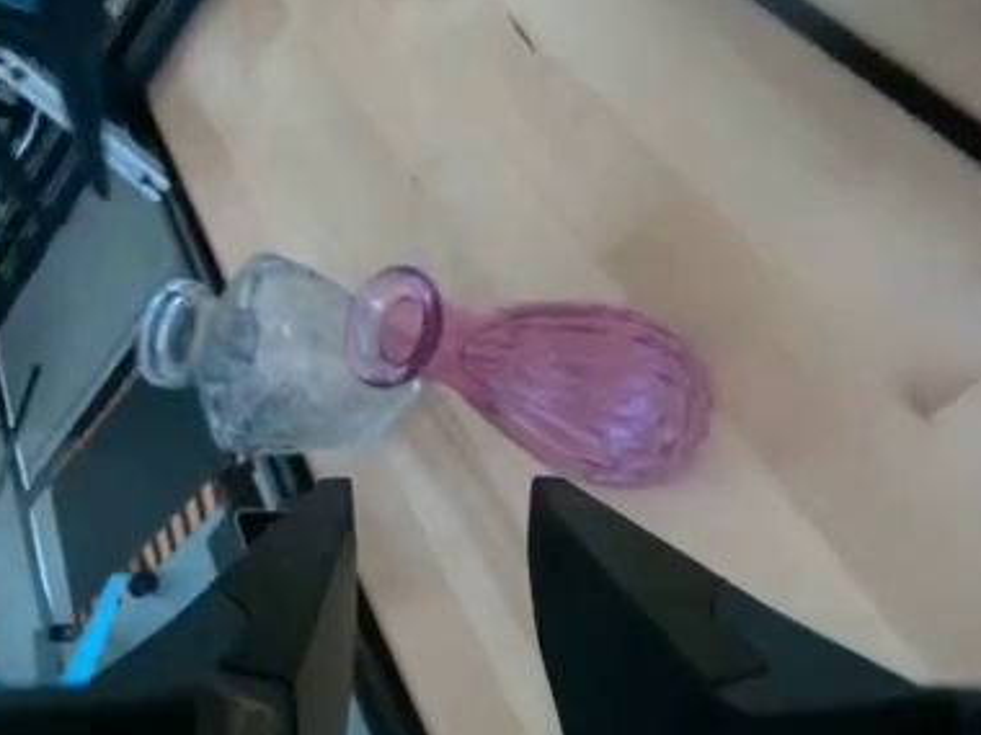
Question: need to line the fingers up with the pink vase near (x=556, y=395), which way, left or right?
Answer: Right

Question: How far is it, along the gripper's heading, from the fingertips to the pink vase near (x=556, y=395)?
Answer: 153 mm

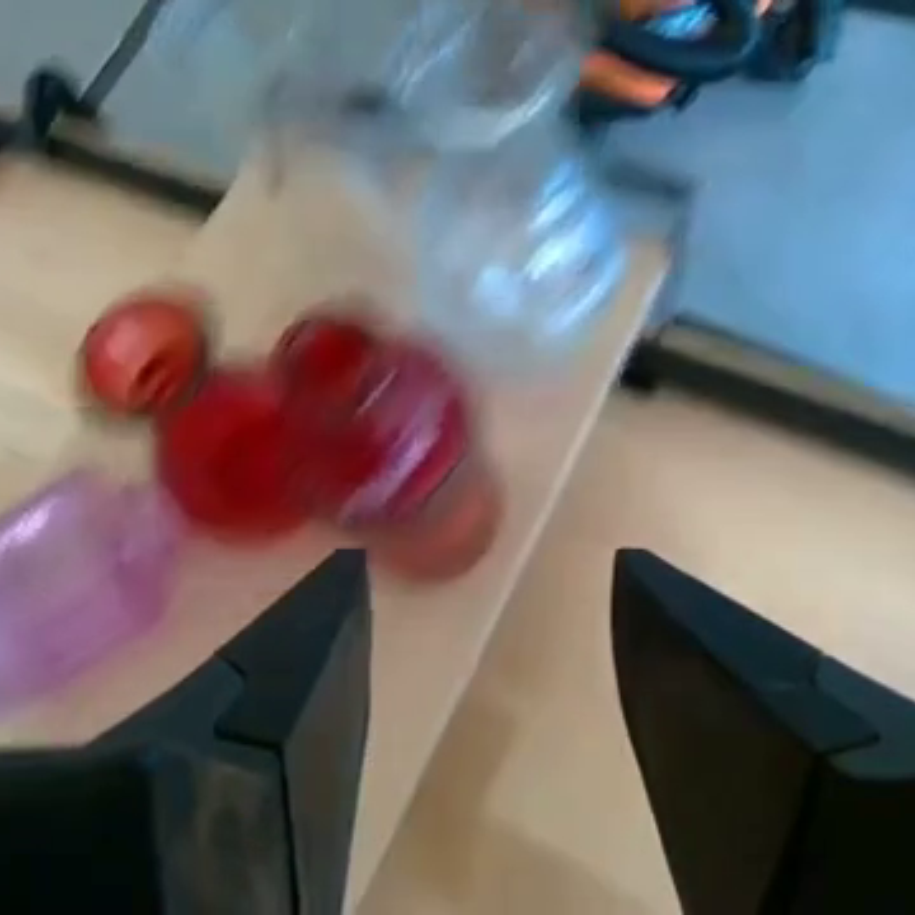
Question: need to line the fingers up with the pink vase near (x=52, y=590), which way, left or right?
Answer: Left

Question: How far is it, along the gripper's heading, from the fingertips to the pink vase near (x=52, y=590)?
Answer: 183 mm

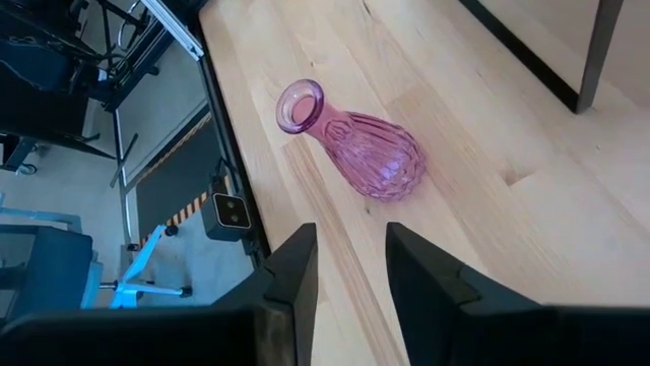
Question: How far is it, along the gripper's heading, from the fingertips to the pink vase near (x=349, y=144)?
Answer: 130 mm

